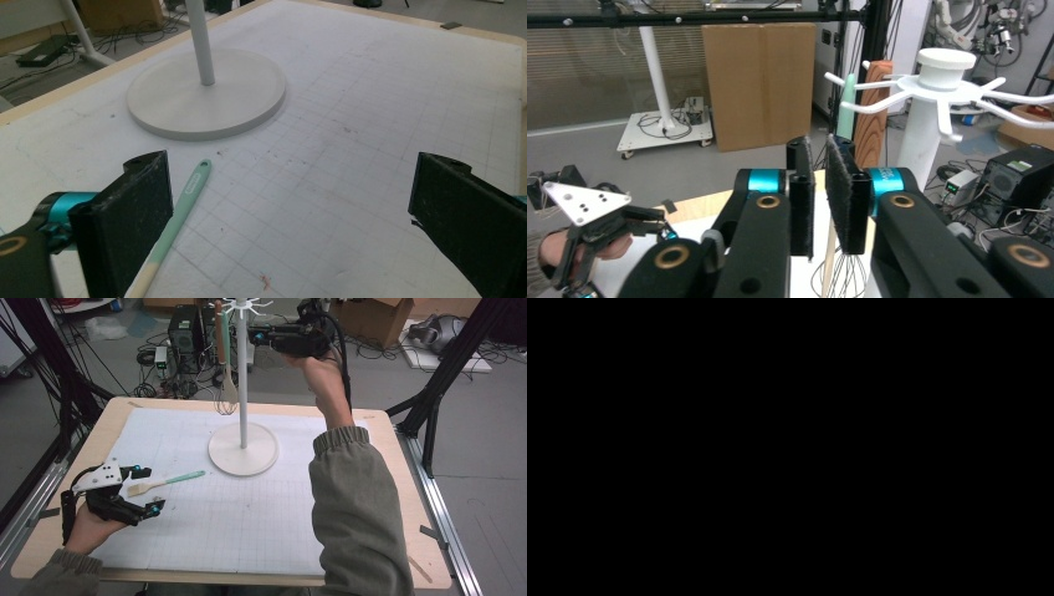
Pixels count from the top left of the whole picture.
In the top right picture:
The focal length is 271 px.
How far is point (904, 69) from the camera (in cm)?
231.4
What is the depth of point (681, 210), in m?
0.66
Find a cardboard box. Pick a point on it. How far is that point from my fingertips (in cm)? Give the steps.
Where the fingertips would meet: at (812, 164), depth ≈ 11.2 cm
Cardboard box: at (759, 79), depth ≈ 184.7 cm
Forward = object depth − fingertip depth = 184.7 − 11.2 = 173.5 cm
Right of the fingertips ≈ -21.8 cm
Down from the fingertips ≈ -47.4 cm
Distance = √(forward² + right² + down²) = √(173.5² + (-21.8)² + (-47.4)²) = 181.2 cm
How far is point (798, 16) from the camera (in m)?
1.12
